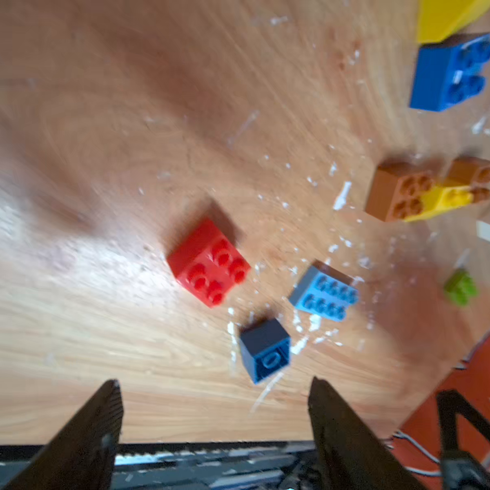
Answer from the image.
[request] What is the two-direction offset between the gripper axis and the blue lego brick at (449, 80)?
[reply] Right by 13.3 centimetres; up by 9.2 centimetres.
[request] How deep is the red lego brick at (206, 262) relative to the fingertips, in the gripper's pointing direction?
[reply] 5.3 centimetres.
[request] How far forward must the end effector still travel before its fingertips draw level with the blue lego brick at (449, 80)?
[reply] 11.2 centimetres.
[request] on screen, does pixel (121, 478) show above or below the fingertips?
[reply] Below.
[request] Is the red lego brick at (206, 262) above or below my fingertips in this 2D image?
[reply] Above.
